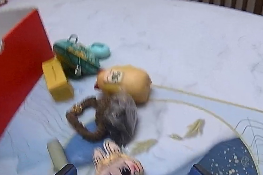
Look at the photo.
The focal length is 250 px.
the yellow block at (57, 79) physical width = 0.032 meters
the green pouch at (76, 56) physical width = 0.051 meters
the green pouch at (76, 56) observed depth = 0.363 meters
